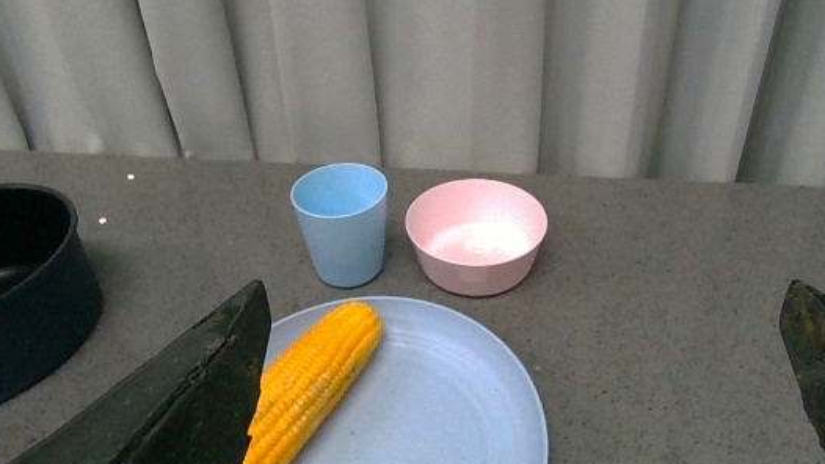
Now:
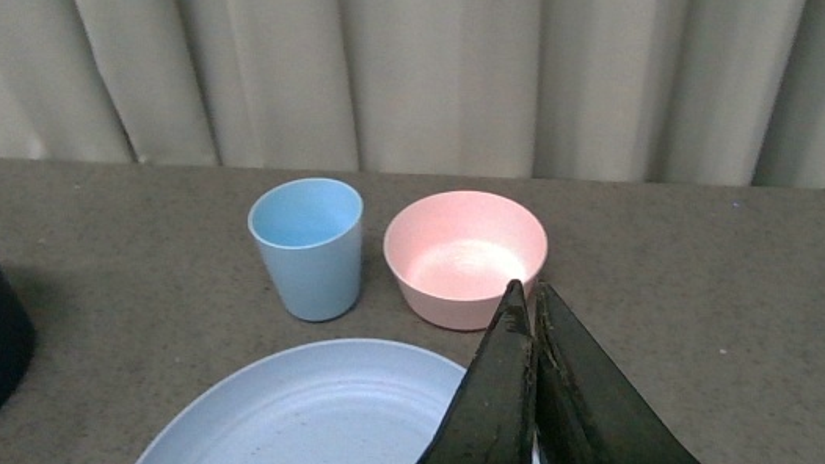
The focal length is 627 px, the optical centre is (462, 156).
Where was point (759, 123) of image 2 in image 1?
[741, 124]
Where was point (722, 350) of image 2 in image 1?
[700, 315]
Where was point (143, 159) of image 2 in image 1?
[188, 154]
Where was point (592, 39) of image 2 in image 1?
[589, 48]
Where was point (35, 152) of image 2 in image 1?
[93, 148]
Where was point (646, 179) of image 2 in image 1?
[640, 175]
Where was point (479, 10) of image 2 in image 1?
[490, 21]
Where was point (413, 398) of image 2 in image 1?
[428, 347]
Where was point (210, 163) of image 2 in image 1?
[248, 159]
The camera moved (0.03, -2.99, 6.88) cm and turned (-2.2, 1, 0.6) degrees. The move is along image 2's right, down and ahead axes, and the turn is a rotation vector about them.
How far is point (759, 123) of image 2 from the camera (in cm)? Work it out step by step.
Same point in image 1: (741, 124)
Lens distortion: small
Without the rotation = (741, 124) rotated by (2.2, -1, -0.6) degrees = (728, 97)
Parallax in x = 728 - 759 = -31 px
Pixels from centre = 728 - 462 = 266 px
Depth = (focal length * move right - pixels from centre * move ahead) / parallax = (627 * 0.03 - 266 * 6.88) / (-31) = (18.81 - 1830.08) / (-31) = -1811.27 / (-31) = 58.4 cm
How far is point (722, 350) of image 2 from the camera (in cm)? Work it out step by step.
Same point in image 1: (700, 315)
Lens distortion: small
Without the rotation = (700, 315) rotated by (2.2, -1, -0.6) degrees = (687, 286)
Parallax in y = 286 - 350 = -64 px
Pixels from centre = 286 - 156 = 130 px
Depth = (focal length * move down - pixels from centre * move ahead) / parallax = (627 * (-2.99) - 130 * 6.88) / (-64) = (-1874.73 - 894.4) / (-64) = -2769.13 / (-64) = 43.3 cm
